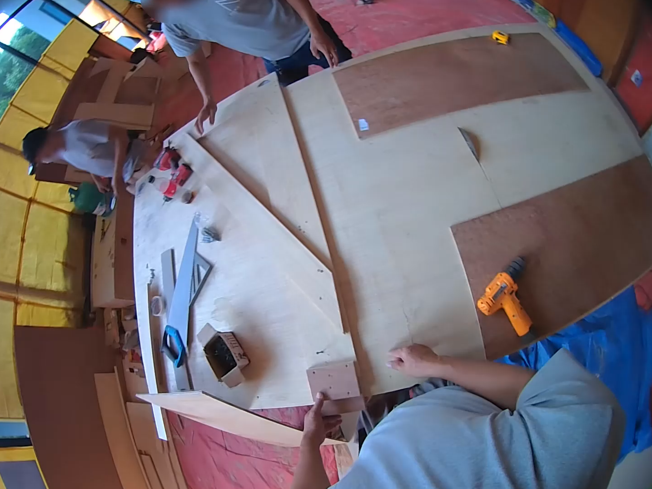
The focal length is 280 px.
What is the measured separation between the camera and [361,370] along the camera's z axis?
29.03 inches

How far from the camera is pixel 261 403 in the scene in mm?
791

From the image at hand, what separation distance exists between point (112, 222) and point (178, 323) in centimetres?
177.3

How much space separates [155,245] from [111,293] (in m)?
1.196

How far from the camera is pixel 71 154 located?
1.000 metres

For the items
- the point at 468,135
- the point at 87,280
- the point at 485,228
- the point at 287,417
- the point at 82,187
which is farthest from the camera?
the point at 87,280

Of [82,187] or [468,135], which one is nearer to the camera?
[468,135]

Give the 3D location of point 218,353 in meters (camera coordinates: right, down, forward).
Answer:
(-0.354, 0.364, 0.834)

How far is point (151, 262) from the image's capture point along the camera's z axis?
43.78 inches

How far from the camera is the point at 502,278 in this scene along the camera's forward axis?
632 mm

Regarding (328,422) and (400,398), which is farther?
(328,422)

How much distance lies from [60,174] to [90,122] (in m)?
2.049

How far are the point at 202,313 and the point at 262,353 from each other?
29.7 cm

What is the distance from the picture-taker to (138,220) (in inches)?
47.79

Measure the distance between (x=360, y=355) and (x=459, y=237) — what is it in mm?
437

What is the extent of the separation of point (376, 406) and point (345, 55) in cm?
145.8

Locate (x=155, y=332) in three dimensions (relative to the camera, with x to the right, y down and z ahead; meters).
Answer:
(-0.736, 0.383, 1.010)

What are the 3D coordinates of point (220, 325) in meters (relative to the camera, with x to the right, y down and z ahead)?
(-0.369, 0.286, 0.912)

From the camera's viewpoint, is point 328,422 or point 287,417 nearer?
point 328,422

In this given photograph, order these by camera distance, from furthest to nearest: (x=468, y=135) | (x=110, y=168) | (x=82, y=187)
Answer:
(x=82, y=187), (x=110, y=168), (x=468, y=135)

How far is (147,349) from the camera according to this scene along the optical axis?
969mm

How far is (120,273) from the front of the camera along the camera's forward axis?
73.85 inches

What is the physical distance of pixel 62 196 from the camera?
2012 millimetres
